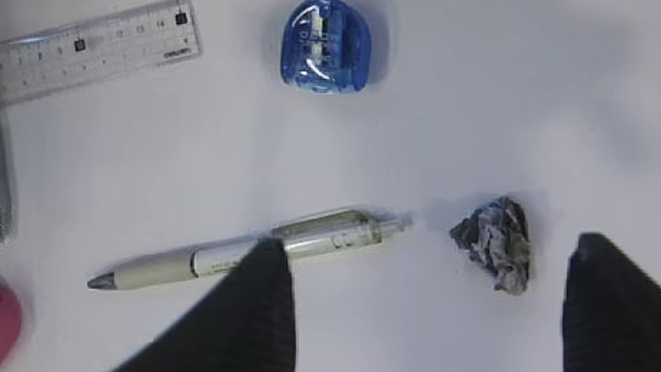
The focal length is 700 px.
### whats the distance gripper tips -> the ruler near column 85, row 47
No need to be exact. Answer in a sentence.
Right now, the ruler near column 85, row 47 is 271 mm from the gripper tips.

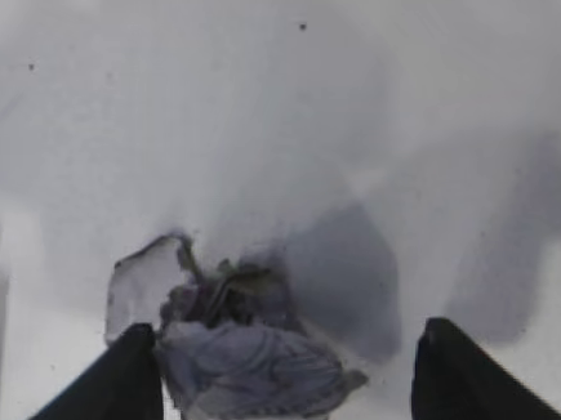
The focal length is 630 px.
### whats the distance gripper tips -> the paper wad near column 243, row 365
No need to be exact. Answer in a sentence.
Right now, the paper wad near column 243, row 365 is 17 mm from the gripper tips.

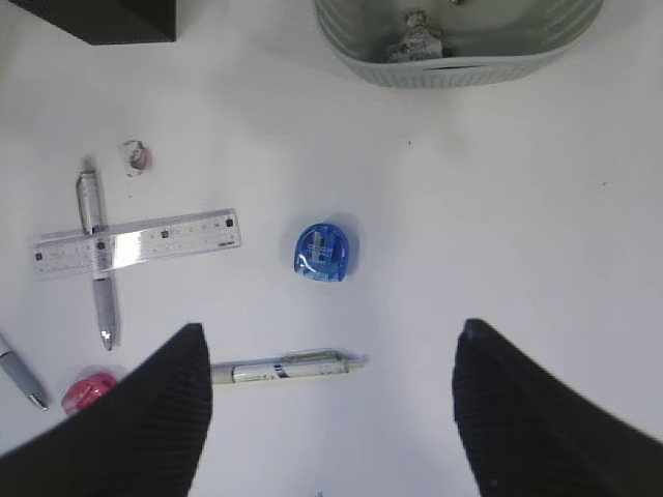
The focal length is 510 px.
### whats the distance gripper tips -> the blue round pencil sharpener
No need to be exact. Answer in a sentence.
Right now, the blue round pencil sharpener is 229 mm from the gripper tips.

